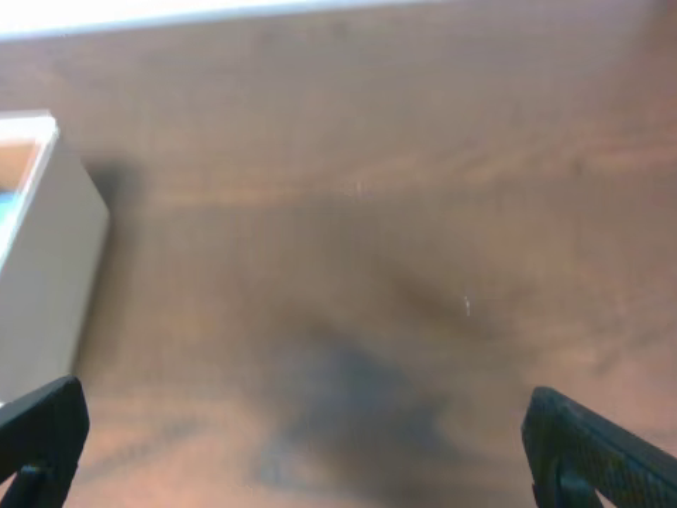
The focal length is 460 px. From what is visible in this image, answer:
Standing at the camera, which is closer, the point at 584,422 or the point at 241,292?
the point at 584,422

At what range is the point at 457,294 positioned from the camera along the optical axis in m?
0.340

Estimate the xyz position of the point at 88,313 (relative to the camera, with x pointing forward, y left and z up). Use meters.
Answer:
(0.324, 0.185, -0.044)

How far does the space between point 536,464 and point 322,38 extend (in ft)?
1.747

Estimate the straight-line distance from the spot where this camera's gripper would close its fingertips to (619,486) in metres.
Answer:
0.055

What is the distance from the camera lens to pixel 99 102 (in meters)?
0.465

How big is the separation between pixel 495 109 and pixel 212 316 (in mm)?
338

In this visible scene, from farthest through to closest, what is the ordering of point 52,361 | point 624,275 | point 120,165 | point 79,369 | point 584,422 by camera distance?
point 120,165 → point 624,275 → point 79,369 → point 52,361 → point 584,422

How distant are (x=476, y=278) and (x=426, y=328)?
5.8 cm

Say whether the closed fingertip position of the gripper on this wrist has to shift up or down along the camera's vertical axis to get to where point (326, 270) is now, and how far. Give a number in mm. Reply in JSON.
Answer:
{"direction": "up", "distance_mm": 22}

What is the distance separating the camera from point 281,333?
0.319 metres

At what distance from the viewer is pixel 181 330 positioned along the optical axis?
317 millimetres

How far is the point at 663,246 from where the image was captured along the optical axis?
36.8 cm

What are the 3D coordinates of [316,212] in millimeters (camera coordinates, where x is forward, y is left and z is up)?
(383, 19, 35)

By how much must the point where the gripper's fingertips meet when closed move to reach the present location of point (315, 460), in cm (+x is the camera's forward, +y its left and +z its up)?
(17.7, 0.6, -8.9)

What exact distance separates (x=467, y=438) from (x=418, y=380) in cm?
4.4

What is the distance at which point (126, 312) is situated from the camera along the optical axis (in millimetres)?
325

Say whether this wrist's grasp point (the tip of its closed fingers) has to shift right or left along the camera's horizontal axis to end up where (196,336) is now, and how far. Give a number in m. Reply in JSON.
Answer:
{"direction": "left", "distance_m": 0.092}

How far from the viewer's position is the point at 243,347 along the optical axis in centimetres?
31.2

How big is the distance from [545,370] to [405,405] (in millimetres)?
95

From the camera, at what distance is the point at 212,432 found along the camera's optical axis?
27.9 centimetres

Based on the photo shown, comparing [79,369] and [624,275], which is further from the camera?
[624,275]

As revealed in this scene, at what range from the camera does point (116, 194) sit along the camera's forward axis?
0.392 metres

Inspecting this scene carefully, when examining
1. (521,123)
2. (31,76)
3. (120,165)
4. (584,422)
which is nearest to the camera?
(584,422)

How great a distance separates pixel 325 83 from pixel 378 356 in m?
0.306

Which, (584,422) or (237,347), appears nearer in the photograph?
(584,422)

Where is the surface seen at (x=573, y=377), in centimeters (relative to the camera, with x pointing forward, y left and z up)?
(30.5, -15.0, -7.9)
